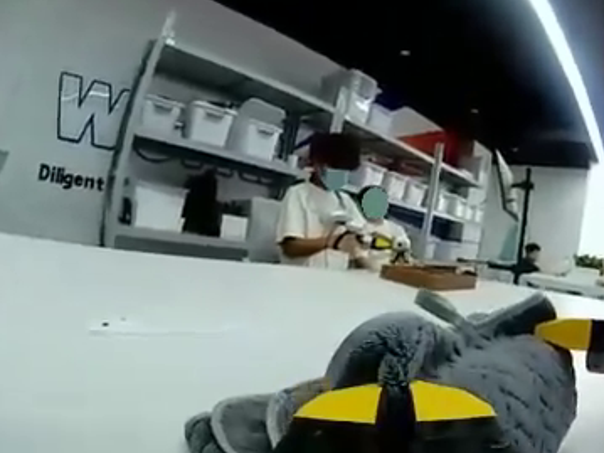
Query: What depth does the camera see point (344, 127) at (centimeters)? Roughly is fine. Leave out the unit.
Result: 299
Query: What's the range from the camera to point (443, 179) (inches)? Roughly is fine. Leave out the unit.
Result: 170
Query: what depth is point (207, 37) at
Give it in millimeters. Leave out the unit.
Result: 2593
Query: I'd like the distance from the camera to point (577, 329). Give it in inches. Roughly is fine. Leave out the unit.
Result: 8
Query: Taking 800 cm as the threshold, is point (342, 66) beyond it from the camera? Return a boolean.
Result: false
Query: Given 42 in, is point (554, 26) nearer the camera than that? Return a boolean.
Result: false
